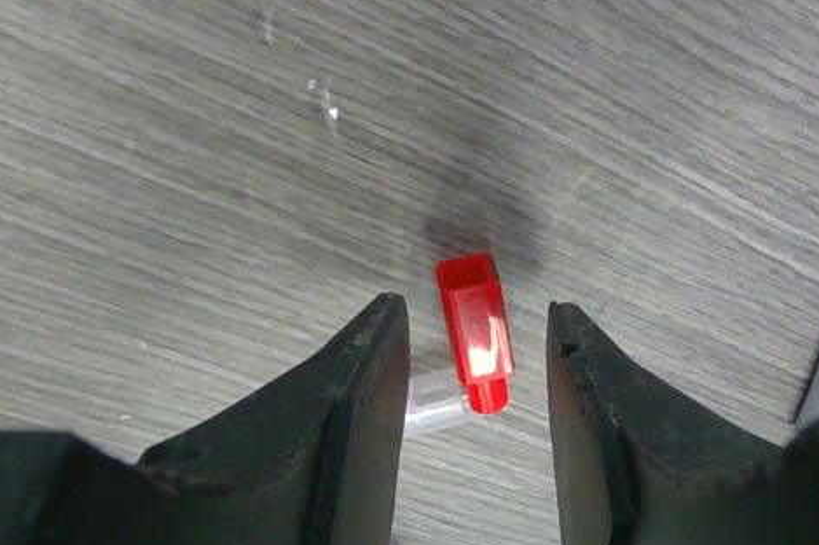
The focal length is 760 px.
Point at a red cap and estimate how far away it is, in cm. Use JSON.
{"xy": [468, 283], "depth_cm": 15.0}
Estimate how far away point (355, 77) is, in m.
0.138
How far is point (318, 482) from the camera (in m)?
0.074
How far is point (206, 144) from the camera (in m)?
0.140
